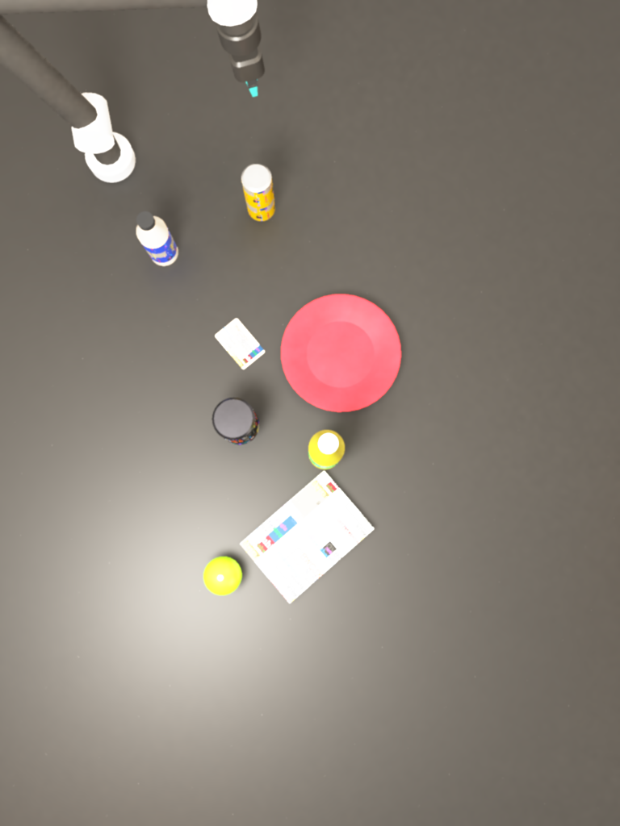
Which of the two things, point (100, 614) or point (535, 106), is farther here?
point (535, 106)

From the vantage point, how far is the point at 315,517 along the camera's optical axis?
1.224 meters

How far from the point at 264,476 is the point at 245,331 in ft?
0.909

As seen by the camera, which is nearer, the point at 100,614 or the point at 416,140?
the point at 100,614

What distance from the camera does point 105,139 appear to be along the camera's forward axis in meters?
1.182

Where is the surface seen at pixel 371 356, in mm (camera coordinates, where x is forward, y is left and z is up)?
(1271, -117, 108)

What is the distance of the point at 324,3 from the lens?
53.78 inches

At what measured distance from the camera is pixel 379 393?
1247 mm

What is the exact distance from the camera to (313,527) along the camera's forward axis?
1222 mm

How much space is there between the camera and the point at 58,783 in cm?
117.8

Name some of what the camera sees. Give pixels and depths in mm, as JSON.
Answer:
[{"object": "card", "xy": [240, 344], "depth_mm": 1276}, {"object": "can", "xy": [236, 421], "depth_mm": 1148}]

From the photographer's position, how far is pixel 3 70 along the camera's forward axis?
1346 millimetres

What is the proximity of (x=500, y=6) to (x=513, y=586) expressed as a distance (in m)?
1.152

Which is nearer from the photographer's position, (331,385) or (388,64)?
(331,385)

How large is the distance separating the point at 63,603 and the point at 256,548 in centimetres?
36.4

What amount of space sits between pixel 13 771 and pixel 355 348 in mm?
974

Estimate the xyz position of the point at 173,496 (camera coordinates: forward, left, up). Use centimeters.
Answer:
(124.1, 25.2, -15.5)

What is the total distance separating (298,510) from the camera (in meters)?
1.225
